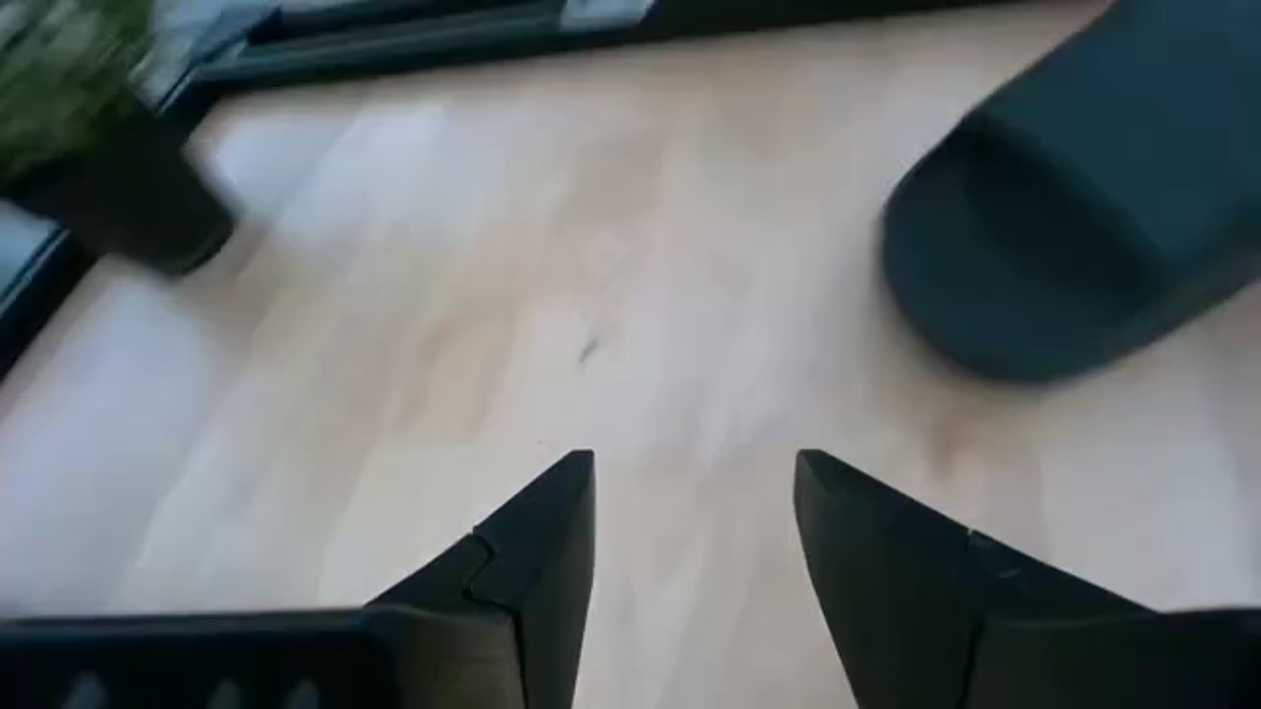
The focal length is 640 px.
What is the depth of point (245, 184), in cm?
37.9
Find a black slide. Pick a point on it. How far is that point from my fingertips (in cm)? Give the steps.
Where the fingertips would meet: pixel (694, 472), depth ≈ 11.0 cm
Black slide: pixel (1074, 213), depth ≈ 18.5 cm
Ahead = object depth - fingertip depth = 18.5 - 11.0 = 7.5 cm
Right of the fingertips ≈ 11.8 cm
Down from the fingertips ≈ -6.2 cm
Distance = sqrt(ahead^2 + right^2 + down^2) = sqrt(7.5^2 + 11.8^2 + (-6.2)^2) = 15.3 cm
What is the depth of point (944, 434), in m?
0.207
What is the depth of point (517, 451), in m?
0.240
